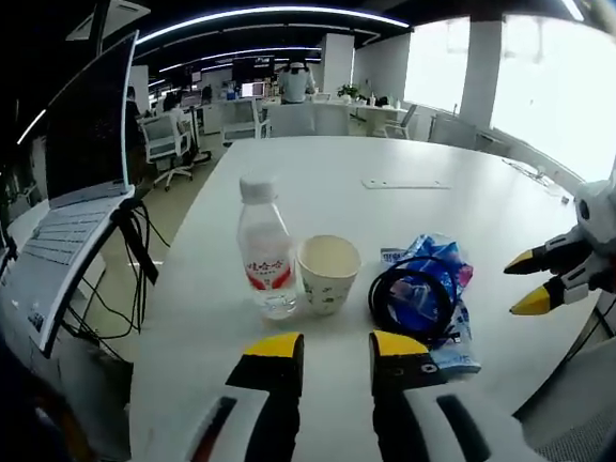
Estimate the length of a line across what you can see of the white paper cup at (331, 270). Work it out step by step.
Real size ≈ 8.8 cm
Opposite edges: (323, 235), (340, 306)
Size in pixels = √((340 - 323)² + (306 - 235)²) = 73 px
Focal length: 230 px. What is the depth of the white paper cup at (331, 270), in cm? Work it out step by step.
Distance from the camera = focal length · real size / size in pixels = 230 · 8.8 / 73 = 27.7 cm
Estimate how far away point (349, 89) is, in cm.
307.0
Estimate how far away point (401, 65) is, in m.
3.72
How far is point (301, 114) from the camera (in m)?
1.07
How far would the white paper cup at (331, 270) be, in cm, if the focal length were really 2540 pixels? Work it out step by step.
Distance from the camera = focal length · real size / size in pixels = 2540 · 8.8 / 73 = 306.2 cm
